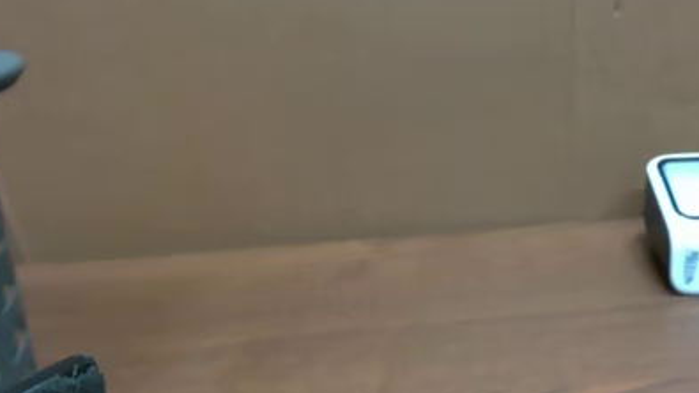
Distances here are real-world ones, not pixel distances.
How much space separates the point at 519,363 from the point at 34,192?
0.575 meters

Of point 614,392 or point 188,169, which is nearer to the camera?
point 614,392

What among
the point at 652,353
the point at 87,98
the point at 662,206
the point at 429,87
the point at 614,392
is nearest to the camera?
the point at 614,392

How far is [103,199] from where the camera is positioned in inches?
27.18

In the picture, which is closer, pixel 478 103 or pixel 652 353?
pixel 652 353

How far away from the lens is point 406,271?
0.583 m

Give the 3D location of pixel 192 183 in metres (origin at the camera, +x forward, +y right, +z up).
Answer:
(0.669, -0.176, 0.015)

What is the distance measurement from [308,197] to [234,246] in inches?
4.42

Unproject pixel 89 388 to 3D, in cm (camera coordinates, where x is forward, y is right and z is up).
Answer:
(9.4, -4.0, -3.0)

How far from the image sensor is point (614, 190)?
24.24 inches

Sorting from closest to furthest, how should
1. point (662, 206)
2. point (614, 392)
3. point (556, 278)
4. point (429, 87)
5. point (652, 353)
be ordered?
point (614, 392) → point (652, 353) → point (662, 206) → point (556, 278) → point (429, 87)

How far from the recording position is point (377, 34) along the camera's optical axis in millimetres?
578

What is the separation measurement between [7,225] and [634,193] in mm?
730

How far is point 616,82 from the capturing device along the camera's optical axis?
0.569 metres

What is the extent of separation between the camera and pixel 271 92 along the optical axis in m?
0.616

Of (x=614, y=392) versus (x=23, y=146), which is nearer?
(x=614, y=392)

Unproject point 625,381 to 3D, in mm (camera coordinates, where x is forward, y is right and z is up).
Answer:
(402, 201, -135)

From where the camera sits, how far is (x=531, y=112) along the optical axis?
1.941 feet

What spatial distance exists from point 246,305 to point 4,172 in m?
0.350

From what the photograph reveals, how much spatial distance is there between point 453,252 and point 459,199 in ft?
0.223

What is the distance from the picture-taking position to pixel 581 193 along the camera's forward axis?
0.621 meters

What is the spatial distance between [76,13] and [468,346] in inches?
19.91

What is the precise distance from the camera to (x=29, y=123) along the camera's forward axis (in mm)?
664
